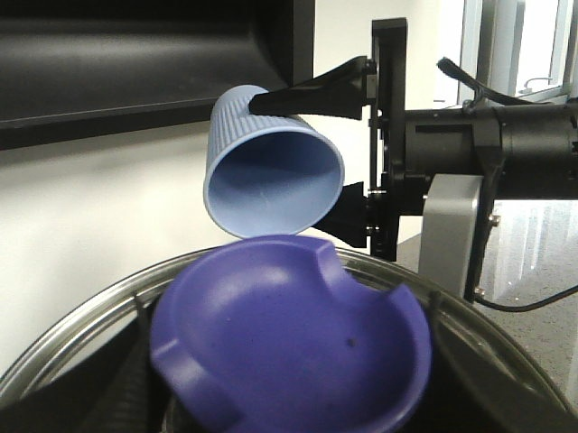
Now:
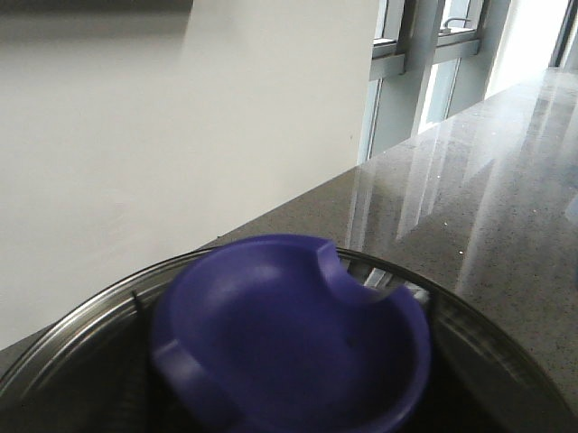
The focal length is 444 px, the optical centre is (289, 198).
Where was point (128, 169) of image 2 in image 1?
[229, 240]
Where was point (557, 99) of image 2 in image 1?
out of view
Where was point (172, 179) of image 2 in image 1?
hidden
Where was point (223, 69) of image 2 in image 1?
hidden
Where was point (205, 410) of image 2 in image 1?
on the gripper
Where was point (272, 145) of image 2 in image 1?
hidden
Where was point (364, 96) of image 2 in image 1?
hidden
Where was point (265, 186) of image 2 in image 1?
hidden
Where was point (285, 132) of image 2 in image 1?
hidden
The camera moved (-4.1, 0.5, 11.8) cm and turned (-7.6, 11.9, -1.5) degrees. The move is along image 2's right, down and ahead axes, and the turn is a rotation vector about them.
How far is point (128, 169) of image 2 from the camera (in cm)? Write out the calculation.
Match in image 1: (229, 240)
Lens distortion: small
Without the rotation = (229, 240) rotated by (7.6, -11.9, 1.5) degrees = (131, 178)
Disparity in y = 178 − 169 = 9 px, too small to triangulate
Estimated depth ≈ 44.7 cm
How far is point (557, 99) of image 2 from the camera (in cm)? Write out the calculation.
Match in image 1: out of view, so can't triangulate
Estimated depth ≈ 142.1 cm
